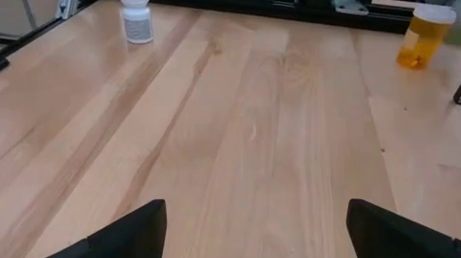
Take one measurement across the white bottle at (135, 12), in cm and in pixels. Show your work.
True size ≈ 3.4 cm
Opposite edges: (122, 14), (150, 10)
Size in pixels = √((150 - 122)² + (14 - 10)²) = 28 px
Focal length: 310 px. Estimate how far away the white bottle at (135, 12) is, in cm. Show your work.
Depth = focal length × true size / size in pixels = 310 × 3.4 / 28 = 37.6 cm
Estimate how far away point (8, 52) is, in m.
0.373
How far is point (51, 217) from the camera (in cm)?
20.8
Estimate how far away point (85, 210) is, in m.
0.213
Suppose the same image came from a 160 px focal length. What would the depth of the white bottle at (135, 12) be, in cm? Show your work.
Depth = focal length × true size / size in pixels = 160 × 3.4 / 28 = 19.4 cm
